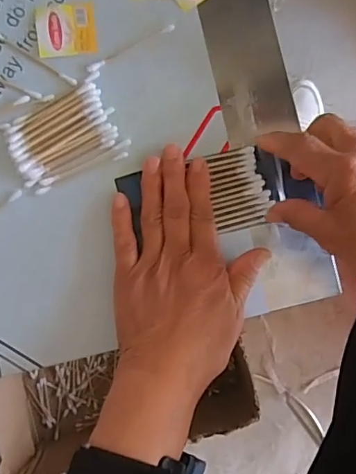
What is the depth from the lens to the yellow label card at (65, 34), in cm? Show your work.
Opposite edges: (35, 31), (96, 31)
Actual size across the line of sight ≈ 4.6 cm
Apparent size = 96 - 35 = 61 px
Focal length ≈ 490 px
Depth = focal length · actual size / apparent size = 490 · 4.6 / 61 = 37.0 cm
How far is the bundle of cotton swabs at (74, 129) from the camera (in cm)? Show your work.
Opposite edges: (9, 155), (113, 109)
Actual size across the line of sight ≈ 8.3 cm
Apparent size = √((113 - 9)² + (155 - 109)²) = 114 px
Depth = focal length · actual size / apparent size = 490 · 8.3 / 114 = 35.7 cm
